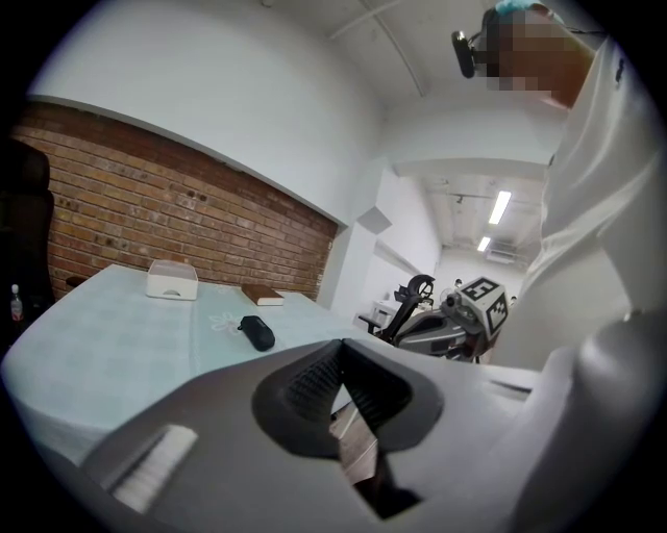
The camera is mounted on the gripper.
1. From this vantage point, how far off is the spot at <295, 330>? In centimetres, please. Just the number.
60.5
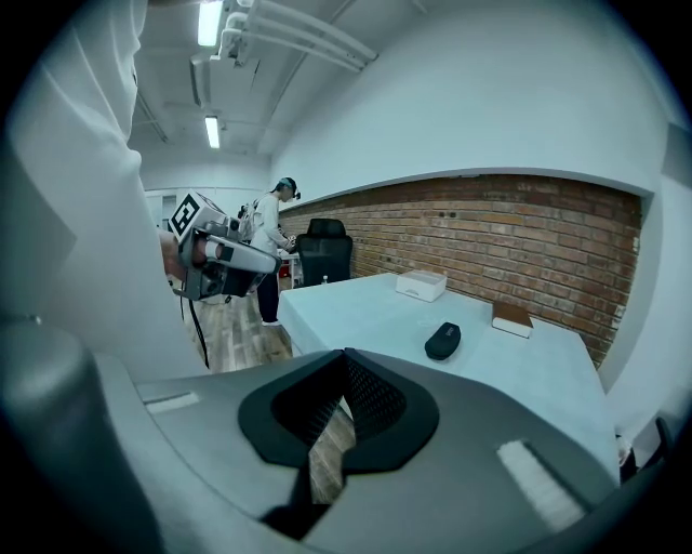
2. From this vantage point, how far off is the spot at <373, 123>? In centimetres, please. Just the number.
109.2
